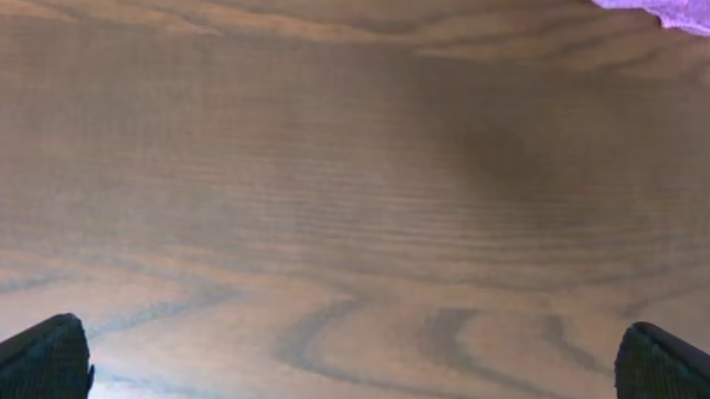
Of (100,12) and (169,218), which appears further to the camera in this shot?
(100,12)

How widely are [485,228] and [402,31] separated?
6.14 inches

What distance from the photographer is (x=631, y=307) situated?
1.227 feet

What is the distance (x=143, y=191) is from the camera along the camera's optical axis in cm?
35.9

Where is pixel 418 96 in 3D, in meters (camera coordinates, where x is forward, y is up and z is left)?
(0.390, 0.074, -0.045)

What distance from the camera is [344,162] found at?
1.232ft

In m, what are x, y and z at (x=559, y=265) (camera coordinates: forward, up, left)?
(0.375, -0.044, -0.139)

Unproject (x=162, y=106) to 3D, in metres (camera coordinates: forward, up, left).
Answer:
(0.371, 0.064, 0.133)

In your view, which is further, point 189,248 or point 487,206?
point 487,206

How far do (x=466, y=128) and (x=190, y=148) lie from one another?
19.3 cm

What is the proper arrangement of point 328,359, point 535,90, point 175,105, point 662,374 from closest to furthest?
1. point 662,374
2. point 328,359
3. point 175,105
4. point 535,90

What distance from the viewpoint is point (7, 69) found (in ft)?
1.20

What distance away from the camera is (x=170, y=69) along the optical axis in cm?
37.7

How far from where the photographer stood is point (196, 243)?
13.98 inches

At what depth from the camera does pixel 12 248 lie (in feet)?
1.13

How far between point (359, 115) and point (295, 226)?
90 mm

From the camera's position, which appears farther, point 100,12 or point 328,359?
point 100,12

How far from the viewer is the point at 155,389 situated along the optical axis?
336 mm

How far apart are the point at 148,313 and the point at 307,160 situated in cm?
14.0

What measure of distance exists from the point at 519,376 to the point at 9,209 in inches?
13.57

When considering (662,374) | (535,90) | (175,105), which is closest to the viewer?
(662,374)

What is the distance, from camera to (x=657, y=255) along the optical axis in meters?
0.38

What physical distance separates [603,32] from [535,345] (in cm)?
24.2
